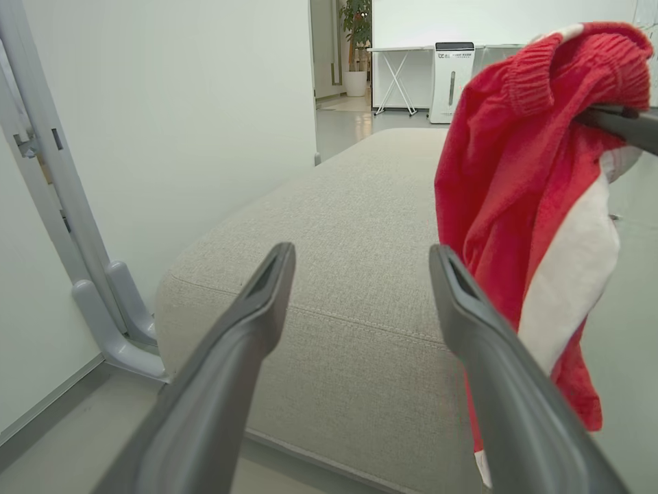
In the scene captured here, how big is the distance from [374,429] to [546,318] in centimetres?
27.9

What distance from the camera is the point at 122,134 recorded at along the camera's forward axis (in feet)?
2.09

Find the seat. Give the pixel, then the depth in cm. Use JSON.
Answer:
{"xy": [337, 227], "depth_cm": 47.5}

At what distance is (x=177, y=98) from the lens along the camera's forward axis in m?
0.73

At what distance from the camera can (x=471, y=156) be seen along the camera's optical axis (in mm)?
179

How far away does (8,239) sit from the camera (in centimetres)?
50.7

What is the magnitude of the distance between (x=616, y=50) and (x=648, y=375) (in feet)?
2.42

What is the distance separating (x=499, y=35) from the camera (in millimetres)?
2722

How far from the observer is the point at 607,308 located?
75.2cm

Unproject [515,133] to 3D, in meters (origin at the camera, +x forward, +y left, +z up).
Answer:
(0.166, -0.098, 0.060)

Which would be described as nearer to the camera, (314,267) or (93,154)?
(314,267)

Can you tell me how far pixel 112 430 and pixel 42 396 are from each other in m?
0.13

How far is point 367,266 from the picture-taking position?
398 mm

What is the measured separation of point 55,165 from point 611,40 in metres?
0.71

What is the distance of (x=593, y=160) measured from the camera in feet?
0.49

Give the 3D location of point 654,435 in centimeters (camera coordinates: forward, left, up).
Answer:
(49.3, -53.3, -31.1)

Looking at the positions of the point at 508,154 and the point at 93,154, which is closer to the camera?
the point at 508,154
